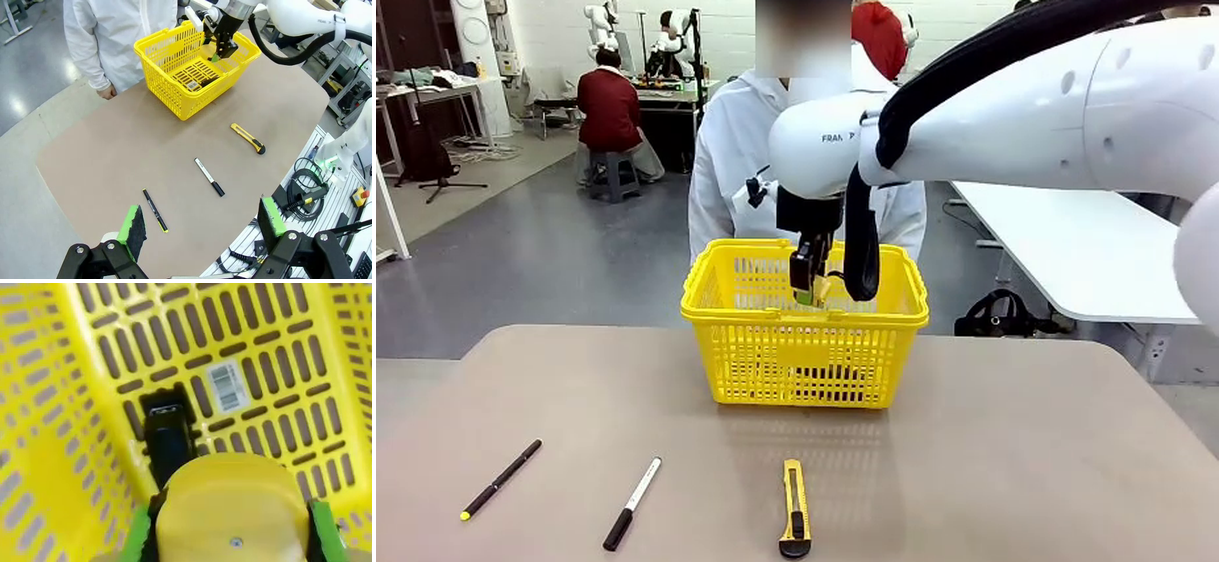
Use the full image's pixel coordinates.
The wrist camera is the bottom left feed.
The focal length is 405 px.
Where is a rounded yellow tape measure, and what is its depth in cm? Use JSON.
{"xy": [232, 534], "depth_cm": 13.2}
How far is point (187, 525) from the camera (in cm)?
13.1
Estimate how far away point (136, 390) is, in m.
0.286
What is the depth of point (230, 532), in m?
0.132
